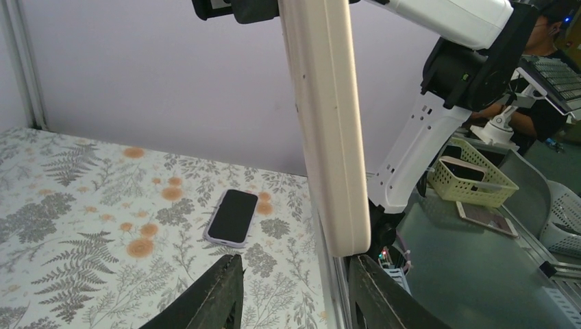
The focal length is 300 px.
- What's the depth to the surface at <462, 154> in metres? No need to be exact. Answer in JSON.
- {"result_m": 1.03}
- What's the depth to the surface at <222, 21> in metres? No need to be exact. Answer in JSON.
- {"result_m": 0.63}
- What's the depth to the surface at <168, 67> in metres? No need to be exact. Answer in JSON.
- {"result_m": 0.68}
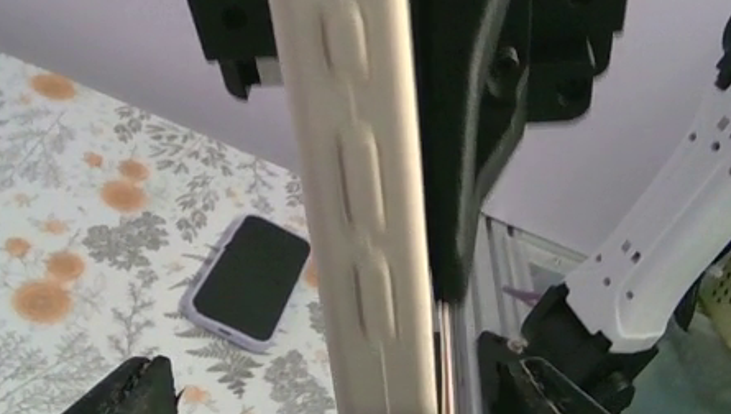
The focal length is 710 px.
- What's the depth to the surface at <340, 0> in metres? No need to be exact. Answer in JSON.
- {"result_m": 0.07}
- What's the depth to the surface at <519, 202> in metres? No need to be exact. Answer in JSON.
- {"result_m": 0.88}
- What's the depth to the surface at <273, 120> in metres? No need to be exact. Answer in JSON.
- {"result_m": 0.83}
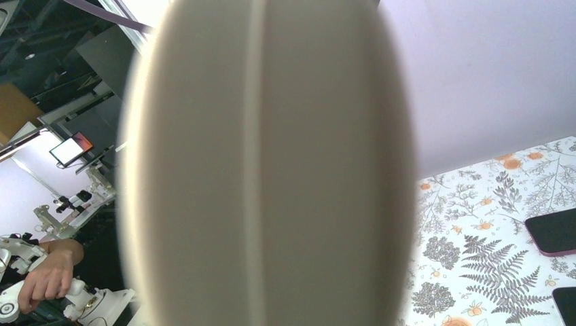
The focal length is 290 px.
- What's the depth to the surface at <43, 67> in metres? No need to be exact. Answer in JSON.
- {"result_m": 3.97}
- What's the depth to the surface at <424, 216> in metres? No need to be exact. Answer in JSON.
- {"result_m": 0.59}
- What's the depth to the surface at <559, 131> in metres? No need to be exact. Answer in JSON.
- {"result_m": 0.60}
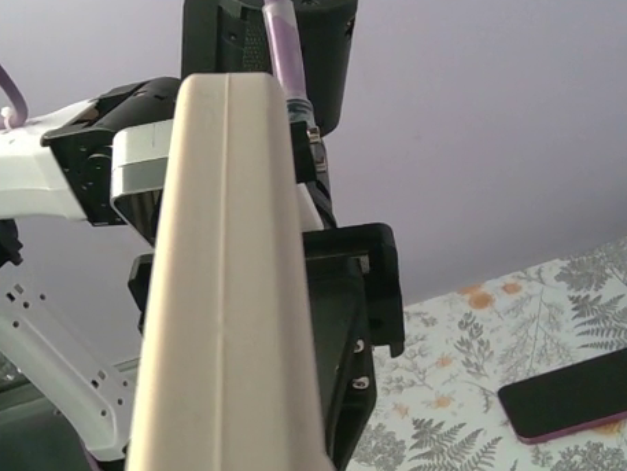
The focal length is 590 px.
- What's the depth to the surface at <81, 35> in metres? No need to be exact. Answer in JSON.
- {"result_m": 0.65}
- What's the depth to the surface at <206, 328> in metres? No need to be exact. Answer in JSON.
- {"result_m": 0.08}
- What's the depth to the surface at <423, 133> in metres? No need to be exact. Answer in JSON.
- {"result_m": 0.74}
